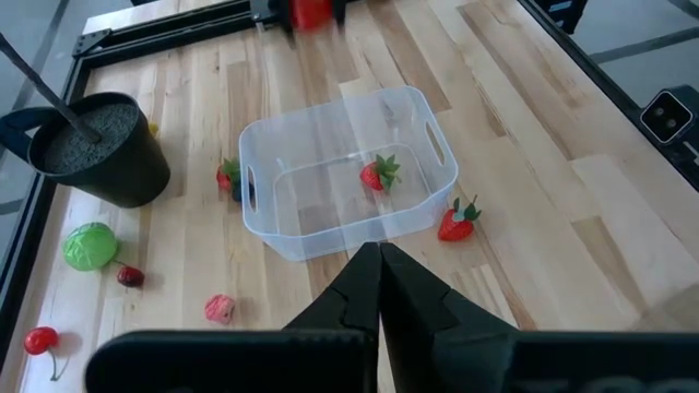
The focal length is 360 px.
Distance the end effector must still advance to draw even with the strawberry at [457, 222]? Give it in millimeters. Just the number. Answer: 223
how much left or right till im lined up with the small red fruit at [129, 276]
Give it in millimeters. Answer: left 241
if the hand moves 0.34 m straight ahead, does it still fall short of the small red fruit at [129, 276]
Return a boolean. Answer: False
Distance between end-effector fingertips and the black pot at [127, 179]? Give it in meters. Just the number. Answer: 0.379
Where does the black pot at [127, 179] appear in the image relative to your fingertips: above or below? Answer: Above
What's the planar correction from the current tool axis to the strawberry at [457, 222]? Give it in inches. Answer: right 3.6 and down 3.3
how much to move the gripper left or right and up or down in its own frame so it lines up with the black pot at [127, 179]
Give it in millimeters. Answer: left 258 and down 55
